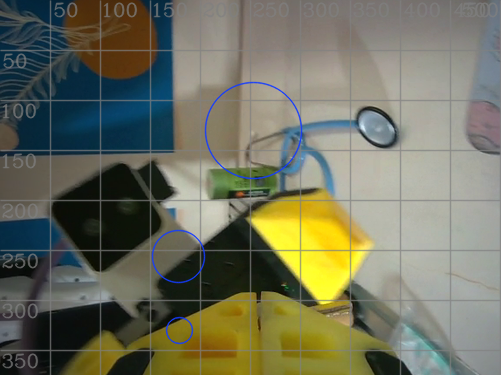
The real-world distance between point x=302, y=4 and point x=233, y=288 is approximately 42.2 centimeters.
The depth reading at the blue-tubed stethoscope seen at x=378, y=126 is 31.9 centimeters.
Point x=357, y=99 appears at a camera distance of 36.6 centimeters.
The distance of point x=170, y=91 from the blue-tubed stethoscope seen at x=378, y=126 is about 49.6 centimeters.
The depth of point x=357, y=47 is 36.2 centimeters.
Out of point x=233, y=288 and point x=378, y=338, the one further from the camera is point x=378, y=338.
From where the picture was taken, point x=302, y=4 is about 46.1 centimeters away.
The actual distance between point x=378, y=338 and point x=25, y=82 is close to 69.1 centimeters.
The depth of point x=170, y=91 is 70.2 centimeters.
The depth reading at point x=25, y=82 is 61.6 centimeters.
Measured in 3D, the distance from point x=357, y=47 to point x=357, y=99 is 5.5 centimeters.
